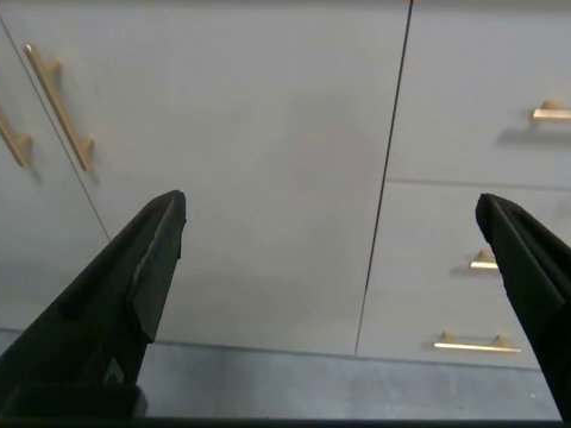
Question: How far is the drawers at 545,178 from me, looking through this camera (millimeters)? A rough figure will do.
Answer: Approx. 413 millimeters

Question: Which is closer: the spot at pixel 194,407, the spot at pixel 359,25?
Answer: The spot at pixel 359,25

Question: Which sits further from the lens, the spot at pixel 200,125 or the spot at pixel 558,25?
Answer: The spot at pixel 200,125

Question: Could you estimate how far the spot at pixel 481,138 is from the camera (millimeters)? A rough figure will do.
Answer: Approx. 389 millimeters

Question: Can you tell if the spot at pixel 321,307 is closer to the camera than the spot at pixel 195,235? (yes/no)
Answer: No

